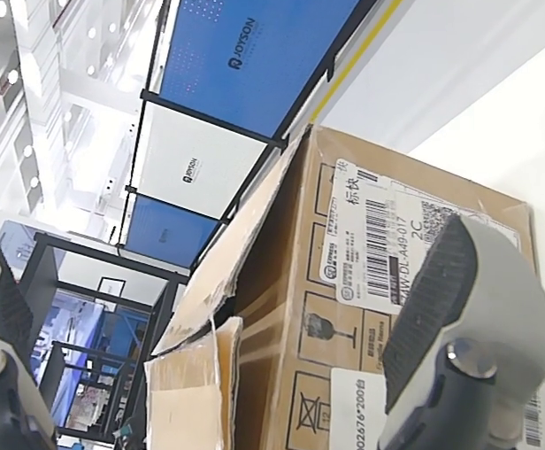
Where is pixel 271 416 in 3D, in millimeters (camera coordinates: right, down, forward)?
(-3, 75, 164)

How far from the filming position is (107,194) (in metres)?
6.361

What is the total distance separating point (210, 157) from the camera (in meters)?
3.400

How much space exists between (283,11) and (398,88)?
0.902 meters

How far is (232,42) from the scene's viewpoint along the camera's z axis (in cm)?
256.0

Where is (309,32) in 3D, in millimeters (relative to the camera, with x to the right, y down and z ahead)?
(186, -1076, 2484)

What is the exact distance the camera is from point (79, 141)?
21.435ft

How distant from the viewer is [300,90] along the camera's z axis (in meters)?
2.887

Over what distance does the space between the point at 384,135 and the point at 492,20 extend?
63.3cm

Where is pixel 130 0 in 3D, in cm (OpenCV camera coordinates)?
(-242.8, -361.6, 673.1)

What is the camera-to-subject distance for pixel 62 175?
6480 millimetres

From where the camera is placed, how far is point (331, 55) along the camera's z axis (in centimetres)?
263.8

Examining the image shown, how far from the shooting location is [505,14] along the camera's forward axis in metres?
1.351

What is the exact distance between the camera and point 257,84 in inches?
111.82
